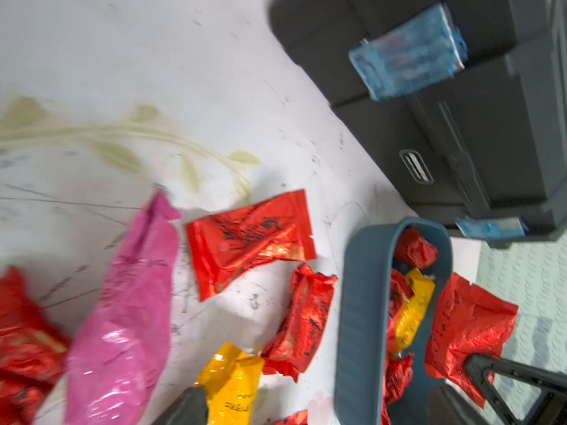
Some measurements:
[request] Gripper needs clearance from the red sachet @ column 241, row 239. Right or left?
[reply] right
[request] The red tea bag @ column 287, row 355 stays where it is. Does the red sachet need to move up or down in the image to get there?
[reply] down
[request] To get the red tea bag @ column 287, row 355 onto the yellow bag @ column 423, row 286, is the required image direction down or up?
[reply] up
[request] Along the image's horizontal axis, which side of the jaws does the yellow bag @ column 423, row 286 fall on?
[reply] right
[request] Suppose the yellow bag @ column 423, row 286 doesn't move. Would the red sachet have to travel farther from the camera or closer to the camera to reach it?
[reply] farther
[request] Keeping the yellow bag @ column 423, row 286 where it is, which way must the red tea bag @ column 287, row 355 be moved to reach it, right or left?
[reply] right
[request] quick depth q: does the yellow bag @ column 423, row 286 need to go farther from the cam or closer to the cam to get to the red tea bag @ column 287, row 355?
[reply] closer
